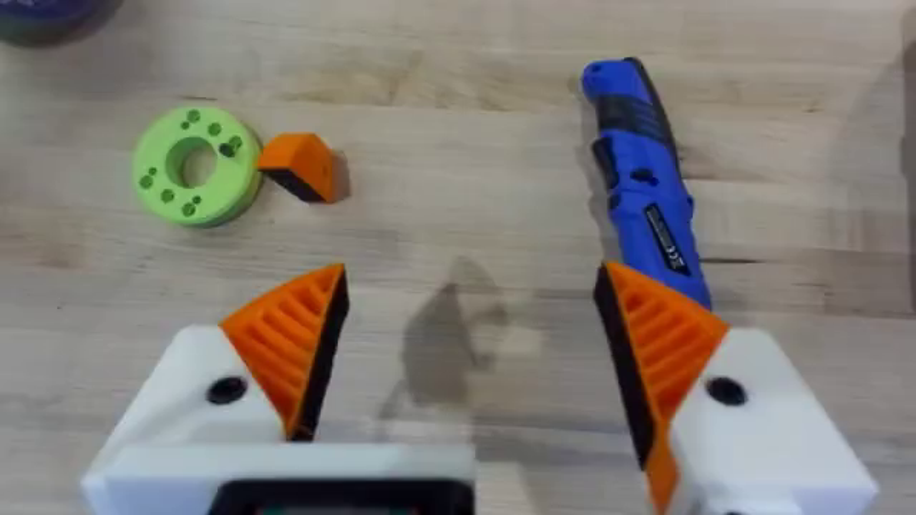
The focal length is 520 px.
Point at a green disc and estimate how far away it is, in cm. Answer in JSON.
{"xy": [192, 128], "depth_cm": 37.8}
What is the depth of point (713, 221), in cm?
37.7
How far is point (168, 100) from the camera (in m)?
0.40
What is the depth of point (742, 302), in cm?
36.8
